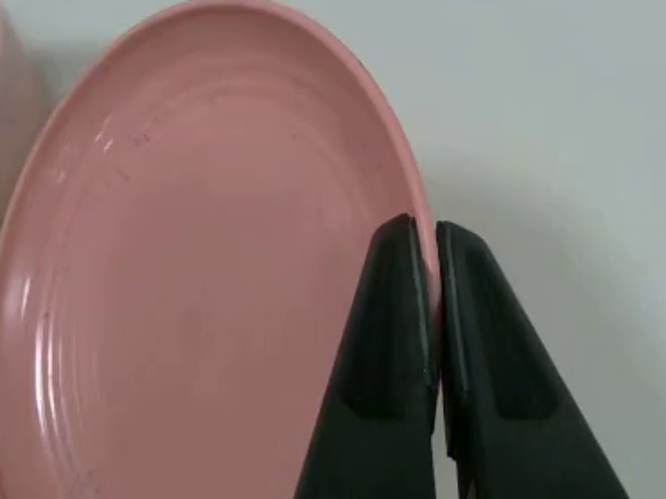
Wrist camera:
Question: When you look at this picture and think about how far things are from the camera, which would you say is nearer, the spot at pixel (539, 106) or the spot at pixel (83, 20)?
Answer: spot at pixel (539, 106)

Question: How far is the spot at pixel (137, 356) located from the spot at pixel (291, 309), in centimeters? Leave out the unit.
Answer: 5.9

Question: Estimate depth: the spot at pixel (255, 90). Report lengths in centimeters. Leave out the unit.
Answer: 15.6

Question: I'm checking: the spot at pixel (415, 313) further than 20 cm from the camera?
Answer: No.

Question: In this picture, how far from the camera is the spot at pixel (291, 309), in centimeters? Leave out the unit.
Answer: 14.8

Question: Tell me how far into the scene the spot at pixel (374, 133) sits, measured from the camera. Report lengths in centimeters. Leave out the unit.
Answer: 12.4

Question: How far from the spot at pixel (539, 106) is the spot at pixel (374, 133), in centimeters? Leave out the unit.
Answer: 18.8

